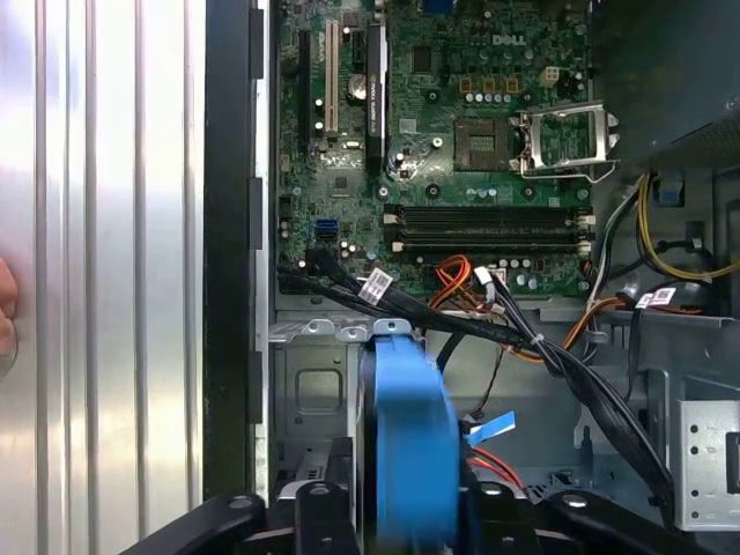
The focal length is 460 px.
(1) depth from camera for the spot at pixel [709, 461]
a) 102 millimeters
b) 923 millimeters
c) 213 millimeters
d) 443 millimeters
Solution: c
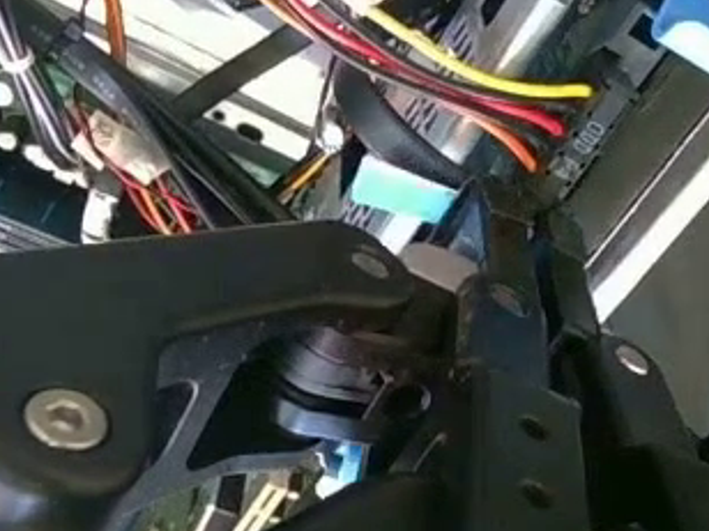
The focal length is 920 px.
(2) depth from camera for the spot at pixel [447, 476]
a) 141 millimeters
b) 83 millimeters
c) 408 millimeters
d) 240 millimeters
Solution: b
